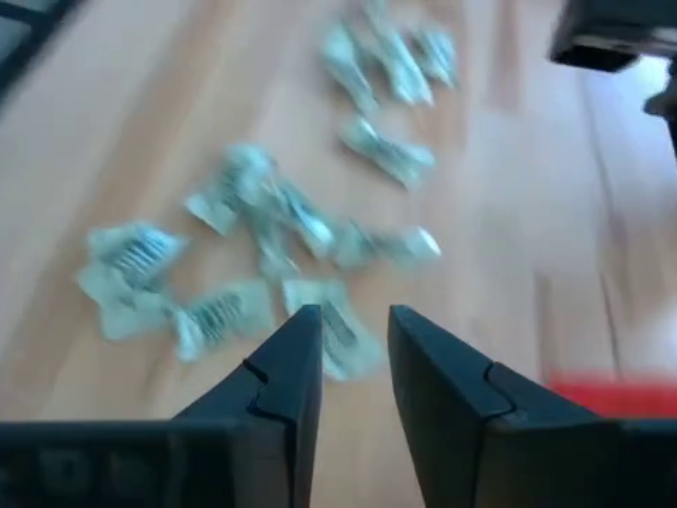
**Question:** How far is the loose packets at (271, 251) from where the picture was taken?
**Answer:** Approximately 22.7cm.

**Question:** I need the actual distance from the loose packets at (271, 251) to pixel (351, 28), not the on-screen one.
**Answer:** Around 21.0cm, point to point.

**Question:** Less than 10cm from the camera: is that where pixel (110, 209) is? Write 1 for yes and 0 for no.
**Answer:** 0

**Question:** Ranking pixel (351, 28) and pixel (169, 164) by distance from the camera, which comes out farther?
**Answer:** Pixel (351, 28) is farther.

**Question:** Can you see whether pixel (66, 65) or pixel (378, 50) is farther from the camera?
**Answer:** I think pixel (378, 50).

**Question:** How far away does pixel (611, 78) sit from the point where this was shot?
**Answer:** That's 38.5cm.

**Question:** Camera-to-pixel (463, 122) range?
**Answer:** It's 32.0cm away.

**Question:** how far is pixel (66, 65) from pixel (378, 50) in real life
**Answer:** ~20.9cm

